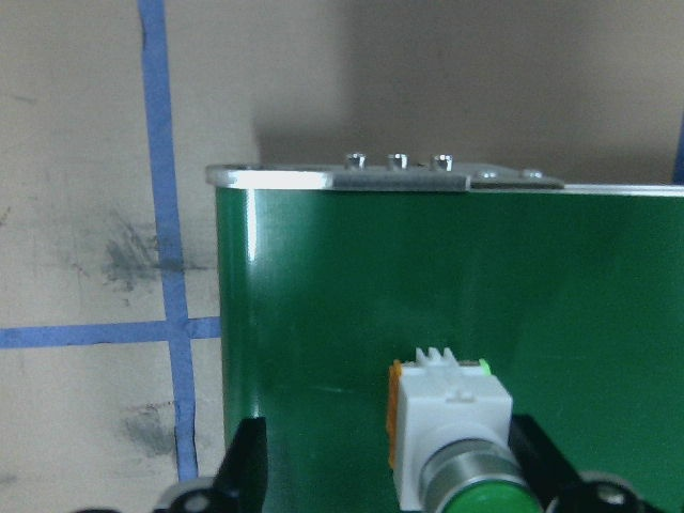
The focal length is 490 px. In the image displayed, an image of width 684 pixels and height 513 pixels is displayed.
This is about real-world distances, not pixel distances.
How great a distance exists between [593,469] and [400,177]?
0.137 meters

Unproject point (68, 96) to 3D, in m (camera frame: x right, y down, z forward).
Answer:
(-0.114, -0.064, 0.200)

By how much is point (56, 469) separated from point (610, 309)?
0.852 ft

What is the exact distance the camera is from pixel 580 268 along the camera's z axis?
16.8 centimetres

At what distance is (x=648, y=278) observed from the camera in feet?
0.567

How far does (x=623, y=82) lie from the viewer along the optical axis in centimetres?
22.4

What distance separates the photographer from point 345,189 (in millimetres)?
150

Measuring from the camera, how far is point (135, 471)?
0.246 metres

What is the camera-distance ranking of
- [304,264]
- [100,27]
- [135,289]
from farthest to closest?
[135,289] → [100,27] → [304,264]

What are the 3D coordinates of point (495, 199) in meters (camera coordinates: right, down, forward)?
(0.047, -0.017, 0.158)

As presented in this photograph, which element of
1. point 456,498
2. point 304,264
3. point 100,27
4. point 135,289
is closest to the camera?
point 456,498

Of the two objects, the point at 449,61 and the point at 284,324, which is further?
the point at 449,61

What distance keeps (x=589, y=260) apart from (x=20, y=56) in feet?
0.749

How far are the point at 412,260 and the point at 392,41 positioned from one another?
0.104m

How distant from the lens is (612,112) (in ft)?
0.746

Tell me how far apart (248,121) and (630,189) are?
5.86 inches

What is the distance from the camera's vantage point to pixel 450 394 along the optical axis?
13.8 cm

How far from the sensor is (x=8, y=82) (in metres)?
0.196

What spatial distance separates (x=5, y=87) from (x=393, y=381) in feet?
0.624

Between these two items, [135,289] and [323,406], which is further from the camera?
[135,289]

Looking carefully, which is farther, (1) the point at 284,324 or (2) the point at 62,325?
(2) the point at 62,325

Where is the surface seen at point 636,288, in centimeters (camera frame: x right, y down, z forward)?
(10.1, 1.2, 17.3)

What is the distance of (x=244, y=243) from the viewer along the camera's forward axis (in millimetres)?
153
